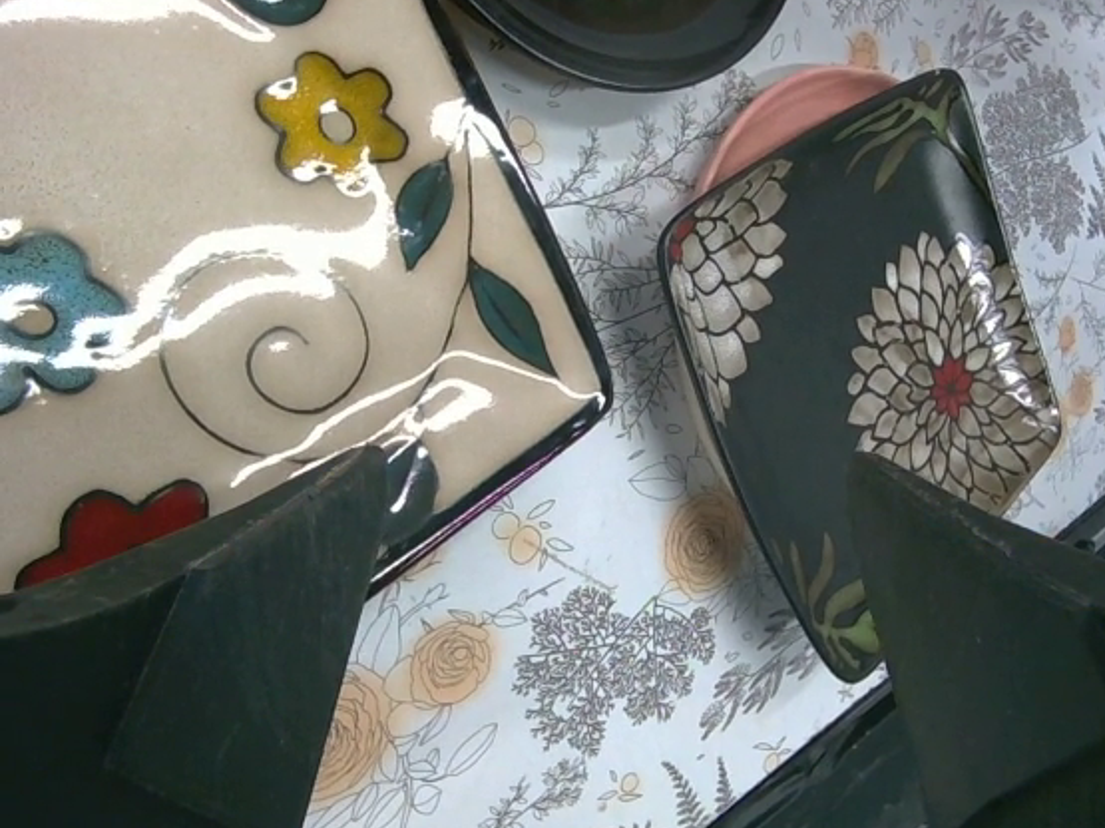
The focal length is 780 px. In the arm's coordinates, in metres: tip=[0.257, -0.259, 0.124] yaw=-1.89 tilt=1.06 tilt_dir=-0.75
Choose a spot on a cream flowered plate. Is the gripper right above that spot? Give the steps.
Cream flowered plate: pixel (281, 257)
Where the gripper would land: (459, 451)
Gap right in the picture ≈ -0.044 m
Gap up in the picture ≈ 0.048 m
Picture right, in the arm's axes = (cos(yaw), sin(yaw)) = (cos(-1.89), sin(-1.89)) = (-0.314, -0.949)
Picture up, in the arm's axes = (-sin(yaw), cos(yaw)) = (0.949, -0.314)
Move = gap right * picture right + gap up * picture up = -0.044 * (-0.314, -0.949) + 0.048 * (0.949, -0.314) = (0.059, 0.027) m
Target = tip + move = (0.257, -0.259) + (0.059, 0.027) = (0.316, -0.232) m
Length of the move = sqrt(0.059^2 + 0.027^2) = 0.065 m
Lined up (within 0.02 m)? 0.065 >= 0.02, so no
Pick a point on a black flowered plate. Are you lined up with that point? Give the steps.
Black flowered plate: pixel (843, 287)
Where the gripper would land: (459, 451)
Gap right in the picture ≈ 0.171 m
Gap up in the picture ≈ 0.060 m
Picture right, in the arm's axes = (cos(yaw), sin(yaw)) = (cos(-1.89), sin(-1.89)) = (-0.314, -0.949)
Picture up, in the arm's axes = (-sin(yaw), cos(yaw)) = (0.949, -0.314)
Move = gap right * picture right + gap up * picture up = 0.171 * (-0.314, -0.949) + 0.060 * (0.949, -0.314) = (0.003, -0.181) m
Target = tip + move = (0.257, -0.259) + (0.003, -0.181) = (0.260, -0.440) m
Length of the move = sqrt(0.003^2 + (-0.181)^2) = 0.181 m
Lined up (within 0.02 m)? 0.181 >= 0.02, so no
